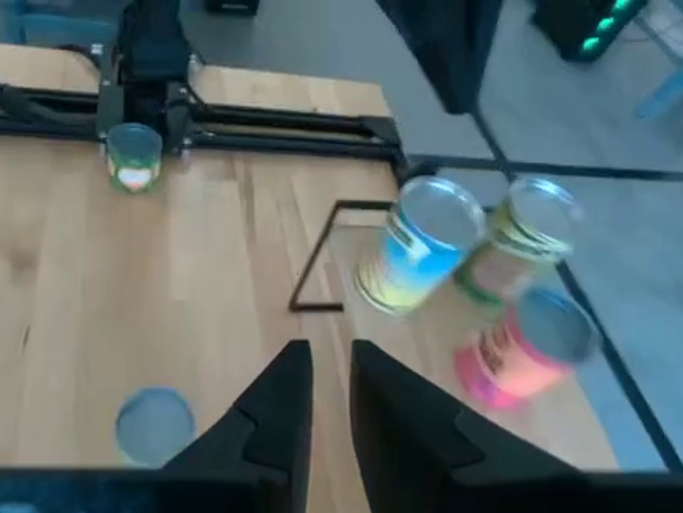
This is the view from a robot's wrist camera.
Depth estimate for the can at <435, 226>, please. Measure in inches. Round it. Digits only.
14
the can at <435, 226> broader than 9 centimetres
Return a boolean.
false
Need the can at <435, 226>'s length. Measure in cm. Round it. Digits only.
11
